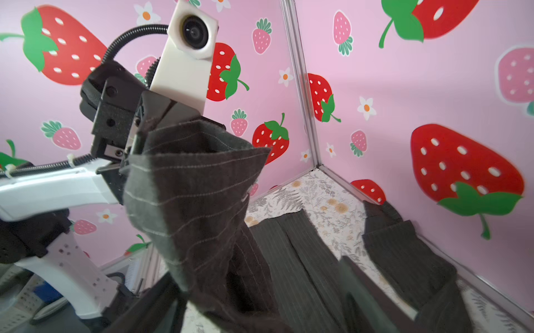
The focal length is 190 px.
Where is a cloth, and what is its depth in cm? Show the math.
Pixel: (420, 274)
Edge pixels: (391, 285), (435, 254)
Span in pixels = √((435 − 391)² + (285 − 254)²) = 54 px
True span ≈ 12.3 cm
Depth = focal length × true span ÷ span in pixels = 190 × 12.3 ÷ 54 = 43.3 cm
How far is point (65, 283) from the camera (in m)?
0.36
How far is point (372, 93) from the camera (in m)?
0.47
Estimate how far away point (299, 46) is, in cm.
65.4
